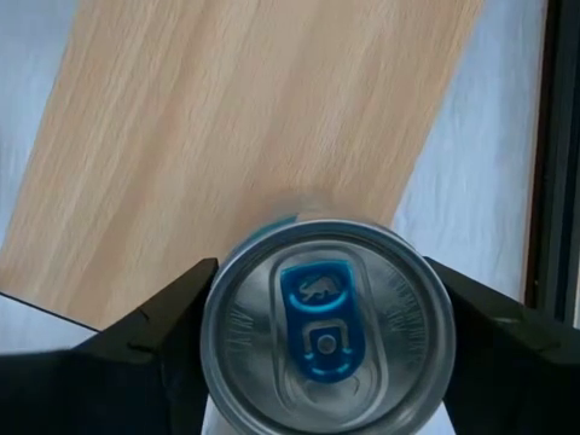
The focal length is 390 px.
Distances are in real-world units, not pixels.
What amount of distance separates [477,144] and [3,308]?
0.339 meters

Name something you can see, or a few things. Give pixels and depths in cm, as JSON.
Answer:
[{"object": "lid", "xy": [328, 326], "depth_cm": 7.8}]

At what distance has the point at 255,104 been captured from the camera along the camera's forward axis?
20.7 centimetres

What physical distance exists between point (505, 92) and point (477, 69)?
24 mm

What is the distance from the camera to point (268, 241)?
7.8 cm

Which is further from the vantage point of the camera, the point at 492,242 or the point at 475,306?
the point at 492,242

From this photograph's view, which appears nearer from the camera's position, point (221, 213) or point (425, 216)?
point (221, 213)

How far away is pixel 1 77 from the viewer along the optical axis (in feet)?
0.815

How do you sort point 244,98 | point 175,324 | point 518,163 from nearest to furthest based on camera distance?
point 175,324 < point 244,98 < point 518,163

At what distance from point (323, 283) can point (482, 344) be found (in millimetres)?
31

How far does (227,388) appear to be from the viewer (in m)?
0.078

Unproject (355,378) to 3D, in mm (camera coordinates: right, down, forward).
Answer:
(13, 33, 79)

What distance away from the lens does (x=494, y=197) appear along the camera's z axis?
0.860ft

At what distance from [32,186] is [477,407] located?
0.747 feet

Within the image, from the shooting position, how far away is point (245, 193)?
211 millimetres

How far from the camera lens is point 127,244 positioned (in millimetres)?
212

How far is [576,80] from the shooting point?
25.0cm

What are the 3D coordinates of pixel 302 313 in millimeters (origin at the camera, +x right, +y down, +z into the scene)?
(2, 19, 78)
